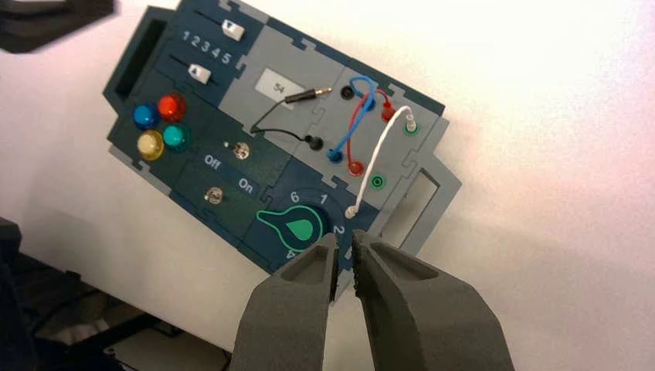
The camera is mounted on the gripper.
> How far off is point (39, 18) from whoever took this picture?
21.6 centimetres
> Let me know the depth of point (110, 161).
48.4 centimetres
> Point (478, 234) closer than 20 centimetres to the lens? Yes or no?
No
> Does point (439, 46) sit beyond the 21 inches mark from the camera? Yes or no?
No
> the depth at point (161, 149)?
35.6 centimetres
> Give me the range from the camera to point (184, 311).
43.9 centimetres
